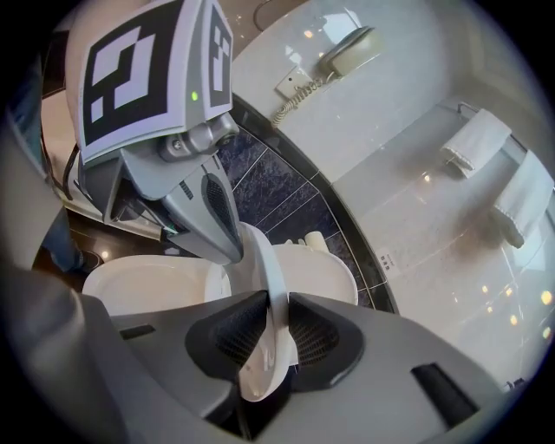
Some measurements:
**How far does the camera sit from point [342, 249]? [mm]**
470 mm

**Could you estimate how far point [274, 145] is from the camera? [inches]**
15.3 in

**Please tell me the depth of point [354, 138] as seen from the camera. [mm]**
399 mm

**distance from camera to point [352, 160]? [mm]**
484 mm

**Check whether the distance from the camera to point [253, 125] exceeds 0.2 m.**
yep

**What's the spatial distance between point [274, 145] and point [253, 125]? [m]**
0.093 m

